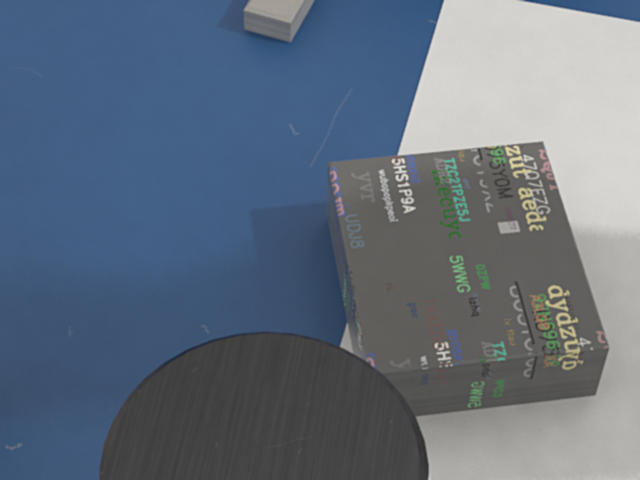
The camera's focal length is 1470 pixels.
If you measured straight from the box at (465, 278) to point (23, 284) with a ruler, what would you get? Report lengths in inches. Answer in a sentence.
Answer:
I'd say 5.7 inches.
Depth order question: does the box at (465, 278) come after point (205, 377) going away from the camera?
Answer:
yep
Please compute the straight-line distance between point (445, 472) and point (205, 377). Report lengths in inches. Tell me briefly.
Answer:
Best guess: 6.0 inches.
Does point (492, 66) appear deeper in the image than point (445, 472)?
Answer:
yep
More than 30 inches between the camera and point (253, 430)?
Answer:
nope
